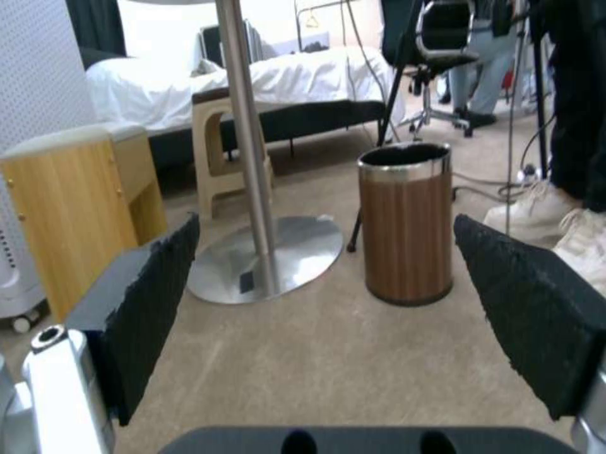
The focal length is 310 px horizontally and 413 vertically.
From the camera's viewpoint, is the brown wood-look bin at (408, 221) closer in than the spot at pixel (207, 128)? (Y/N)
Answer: Y
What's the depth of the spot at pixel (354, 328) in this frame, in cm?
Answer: Looks like 77.3 cm.
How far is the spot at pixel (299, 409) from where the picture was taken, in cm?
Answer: The depth is 61.2 cm.
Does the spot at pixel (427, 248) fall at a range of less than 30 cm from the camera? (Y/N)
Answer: N
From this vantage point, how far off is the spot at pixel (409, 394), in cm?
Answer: Around 59.7 cm.
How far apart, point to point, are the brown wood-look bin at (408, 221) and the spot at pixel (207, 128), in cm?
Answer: About 124.3 cm, straight-line.
